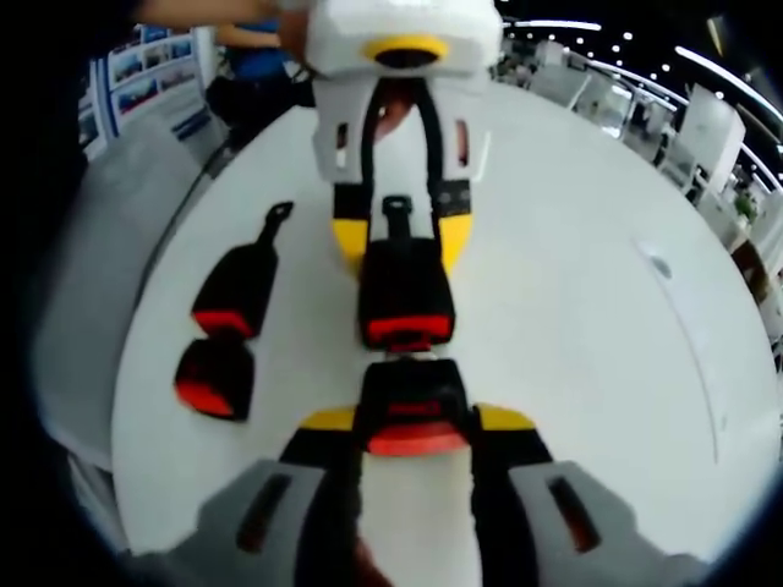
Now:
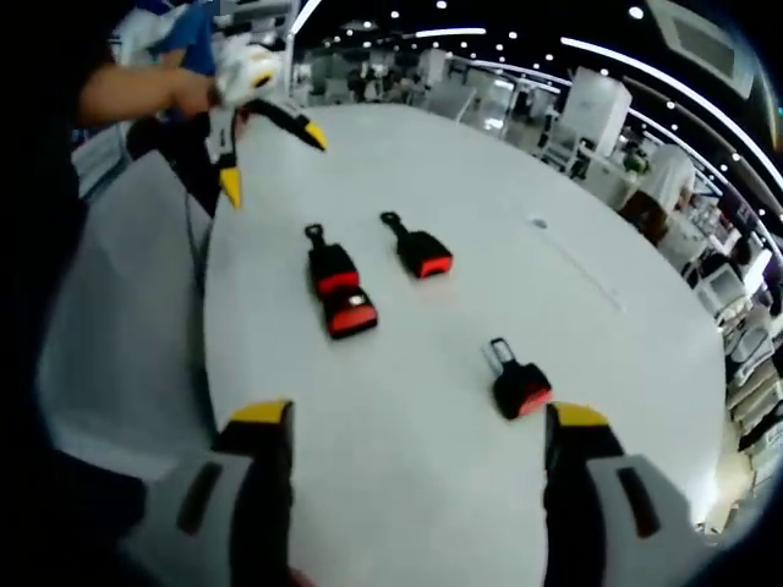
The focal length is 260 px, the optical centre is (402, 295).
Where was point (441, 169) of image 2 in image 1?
[530, 150]
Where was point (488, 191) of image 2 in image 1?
[593, 194]
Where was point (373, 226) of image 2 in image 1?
hidden
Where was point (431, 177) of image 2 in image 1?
[510, 158]
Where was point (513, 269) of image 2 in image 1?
[595, 362]
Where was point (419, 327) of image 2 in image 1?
hidden
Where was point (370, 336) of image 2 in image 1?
[238, 427]
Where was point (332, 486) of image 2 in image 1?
out of view
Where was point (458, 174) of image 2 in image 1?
[553, 161]
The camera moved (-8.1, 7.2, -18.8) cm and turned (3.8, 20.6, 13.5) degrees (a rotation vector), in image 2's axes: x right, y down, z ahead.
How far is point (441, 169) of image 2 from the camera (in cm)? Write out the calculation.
Match in image 1: (530, 150)
Lens distortion: too large to triangulate
Depth by eye ~ 61.1 cm
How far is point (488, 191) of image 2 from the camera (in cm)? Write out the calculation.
Match in image 1: (593, 194)
Lens distortion: too large to triangulate
Depth by eye ~ 56.1 cm
